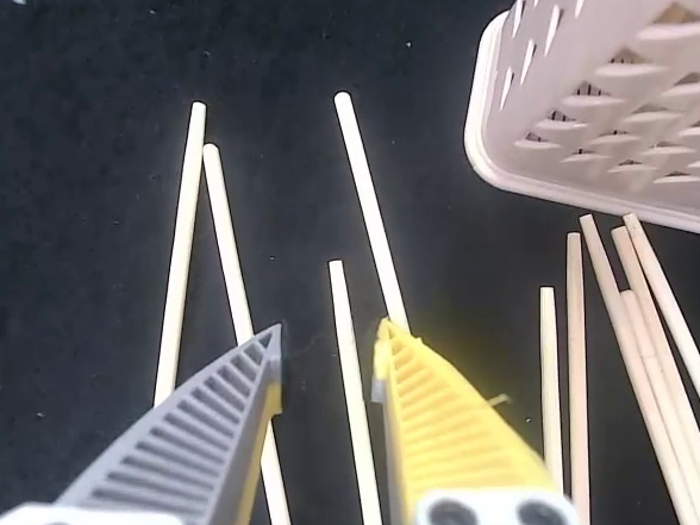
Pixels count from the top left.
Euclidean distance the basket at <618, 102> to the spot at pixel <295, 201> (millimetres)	102
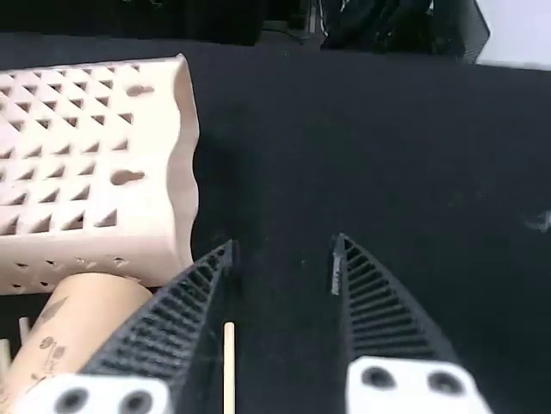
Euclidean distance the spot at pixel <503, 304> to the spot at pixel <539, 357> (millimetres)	34
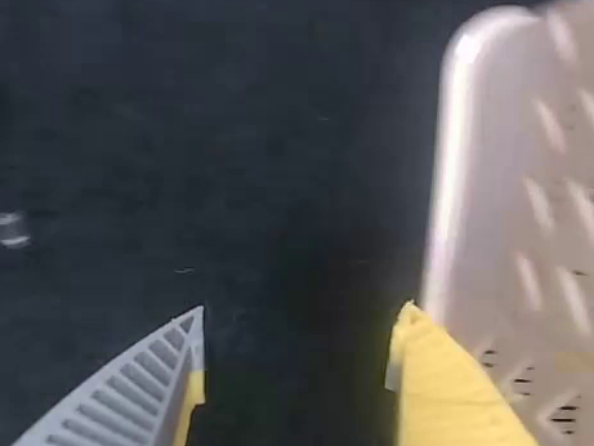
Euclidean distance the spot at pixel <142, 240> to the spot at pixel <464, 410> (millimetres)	85
